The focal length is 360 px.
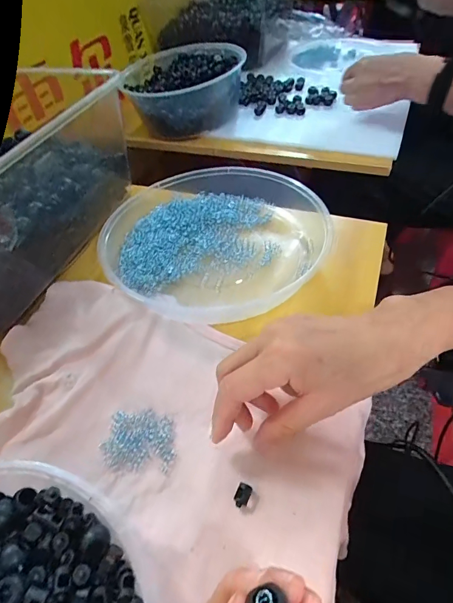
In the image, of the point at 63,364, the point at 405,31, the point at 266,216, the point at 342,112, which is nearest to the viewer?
the point at 63,364

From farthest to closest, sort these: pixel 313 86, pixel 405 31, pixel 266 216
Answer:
pixel 405 31 > pixel 313 86 > pixel 266 216

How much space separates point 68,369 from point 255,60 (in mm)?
820

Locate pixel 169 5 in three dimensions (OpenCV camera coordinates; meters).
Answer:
(-0.148, -0.771, 0.930)

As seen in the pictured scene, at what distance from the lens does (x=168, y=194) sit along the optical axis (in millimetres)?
481

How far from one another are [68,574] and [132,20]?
970mm

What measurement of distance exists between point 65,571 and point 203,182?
40.6 cm

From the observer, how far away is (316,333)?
0.725ft

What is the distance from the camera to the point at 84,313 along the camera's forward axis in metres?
0.351

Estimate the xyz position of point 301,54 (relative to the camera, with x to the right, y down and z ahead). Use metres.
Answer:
(0.179, -0.589, 0.854)

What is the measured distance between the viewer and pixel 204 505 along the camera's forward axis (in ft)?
0.795

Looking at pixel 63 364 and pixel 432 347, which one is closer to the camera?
pixel 432 347

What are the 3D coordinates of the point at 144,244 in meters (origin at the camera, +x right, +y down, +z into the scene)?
(-0.090, -0.062, 0.394)

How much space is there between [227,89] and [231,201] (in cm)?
32.4

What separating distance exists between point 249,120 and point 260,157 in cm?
9.2

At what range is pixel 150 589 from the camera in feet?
0.718

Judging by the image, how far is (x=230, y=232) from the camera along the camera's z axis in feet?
1.343

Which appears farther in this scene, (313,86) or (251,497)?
(313,86)

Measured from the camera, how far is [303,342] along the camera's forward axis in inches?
8.56

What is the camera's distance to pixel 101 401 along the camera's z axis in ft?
0.980

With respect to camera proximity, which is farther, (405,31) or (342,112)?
(405,31)

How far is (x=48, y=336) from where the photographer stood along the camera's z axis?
0.340 metres

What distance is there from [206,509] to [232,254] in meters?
0.239
